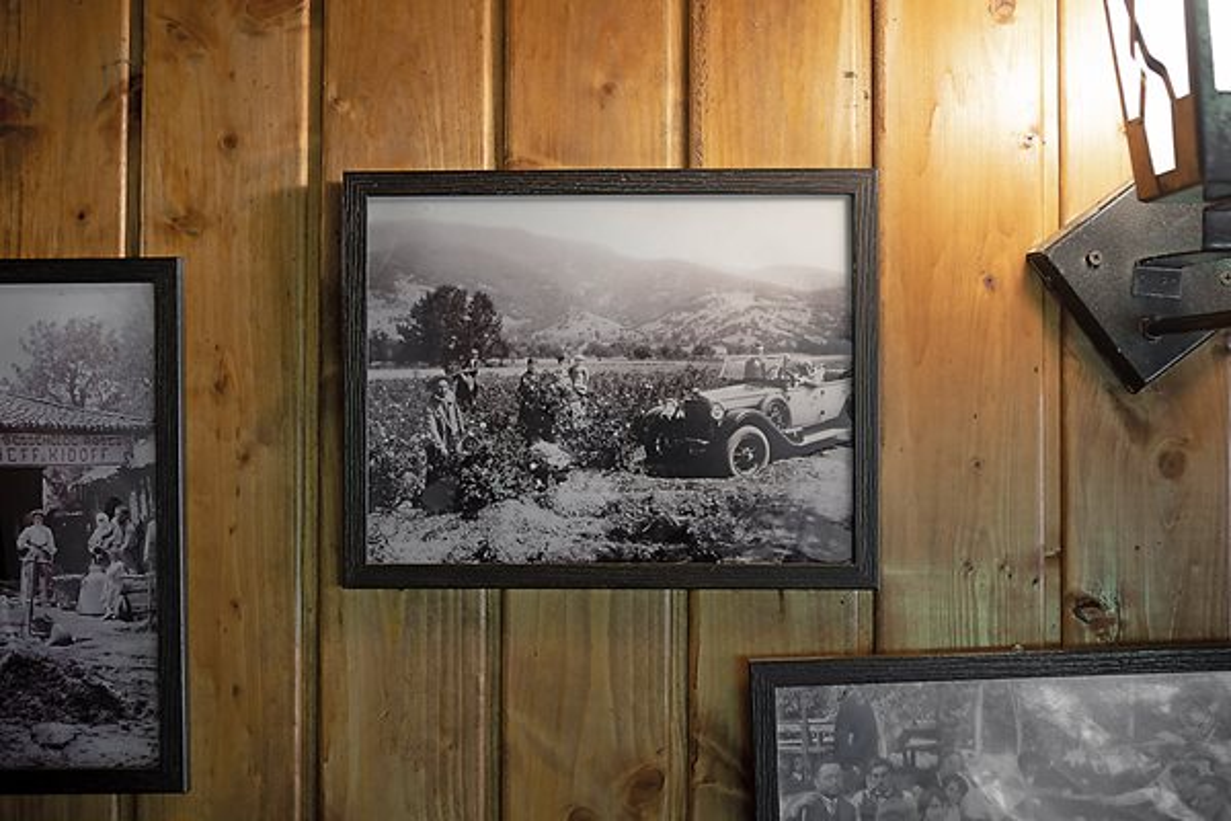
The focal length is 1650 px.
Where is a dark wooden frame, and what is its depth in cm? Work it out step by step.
Position in the image: (612, 187)
Endpoints: (345, 384), (875, 368)
Size in the image = sqrt((875 - 345)^2 + (384 - 368)^2) = 530 px
Real size ≈ 41.0 cm
Distance = focal length * real size / size in the image = 1650 * 41.0 / 530 = 127.6 cm
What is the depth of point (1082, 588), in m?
1.298
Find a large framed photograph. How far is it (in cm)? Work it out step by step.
Position in the image: (610, 380)
Endpoints: (343, 376), (872, 376)
Size in the image = 872 - 343 = 529 px
Real size ≈ 41.0 cm
Distance = focal length * real size / size in the image = 1650 * 41.0 / 529 = 127.9 cm
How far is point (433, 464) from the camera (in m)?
1.282
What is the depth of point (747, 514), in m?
1.280
